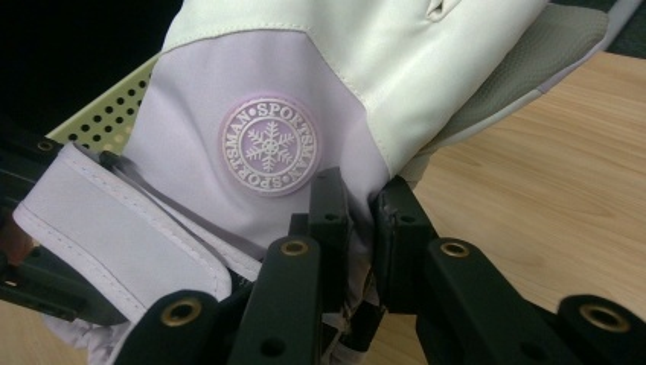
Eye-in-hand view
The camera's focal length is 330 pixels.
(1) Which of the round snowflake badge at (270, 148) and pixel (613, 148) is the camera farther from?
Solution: I'd go with pixel (613, 148).
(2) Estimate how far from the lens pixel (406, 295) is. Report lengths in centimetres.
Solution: About 8.1 centimetres.
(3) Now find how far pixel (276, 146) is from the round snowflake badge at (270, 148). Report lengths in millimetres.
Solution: Somewhere around 2 millimetres.
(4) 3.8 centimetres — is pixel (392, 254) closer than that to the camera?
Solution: no
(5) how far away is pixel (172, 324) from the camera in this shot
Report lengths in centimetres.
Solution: Somewhere near 5.4 centimetres.
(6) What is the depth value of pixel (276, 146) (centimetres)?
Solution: 9.8 centimetres.
